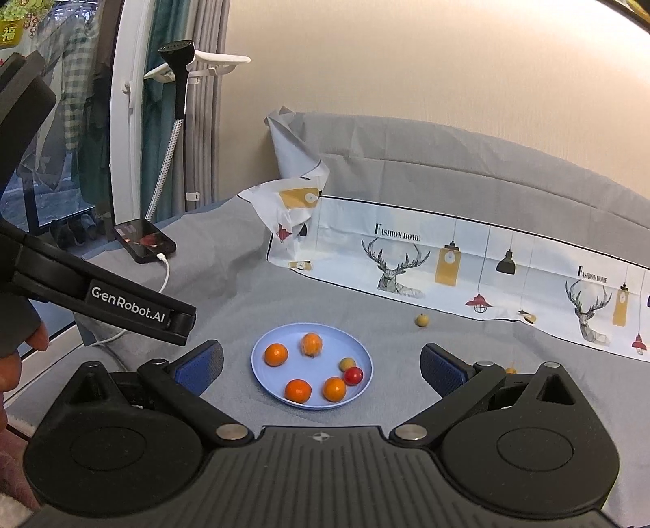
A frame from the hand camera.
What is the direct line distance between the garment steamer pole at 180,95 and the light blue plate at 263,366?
Best guess: 80.9 cm.
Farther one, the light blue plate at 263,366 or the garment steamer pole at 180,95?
The garment steamer pole is the farther one.
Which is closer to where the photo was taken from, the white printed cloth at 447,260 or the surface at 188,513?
The closer one is the surface at 188,513.
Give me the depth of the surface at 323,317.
About 62.6 cm.
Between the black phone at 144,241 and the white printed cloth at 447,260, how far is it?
Straight line: 71.3 cm.
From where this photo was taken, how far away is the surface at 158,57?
Approximately 73.8 cm.
